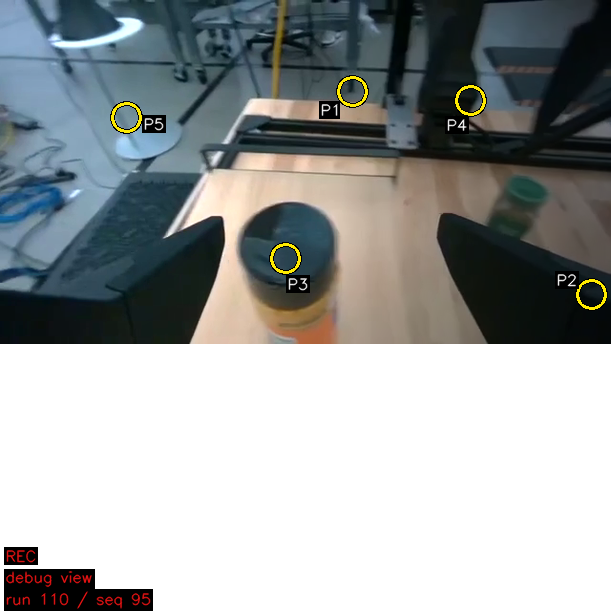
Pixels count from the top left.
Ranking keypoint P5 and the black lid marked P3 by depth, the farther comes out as keypoint P5.
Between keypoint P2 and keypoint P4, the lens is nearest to keypoint P2.
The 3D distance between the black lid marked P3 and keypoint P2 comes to 4 inches.
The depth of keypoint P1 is 87 inches.
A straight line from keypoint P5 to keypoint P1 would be 63 inches long.
